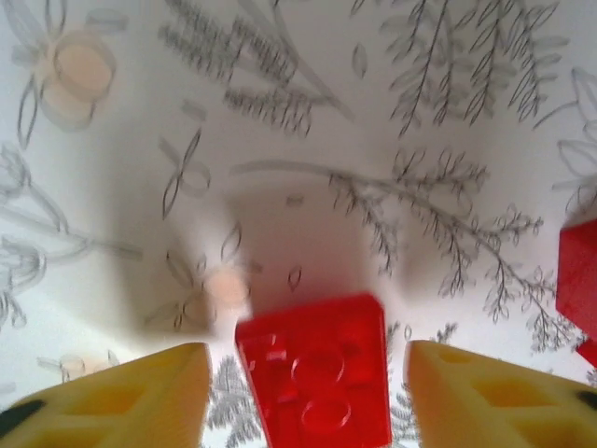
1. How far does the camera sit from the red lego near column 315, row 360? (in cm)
8.1
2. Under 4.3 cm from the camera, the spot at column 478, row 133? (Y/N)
N.
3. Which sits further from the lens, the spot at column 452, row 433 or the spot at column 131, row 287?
spot at column 131, row 287
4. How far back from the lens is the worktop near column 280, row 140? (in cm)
8.1
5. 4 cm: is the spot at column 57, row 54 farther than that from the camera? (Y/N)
Y.
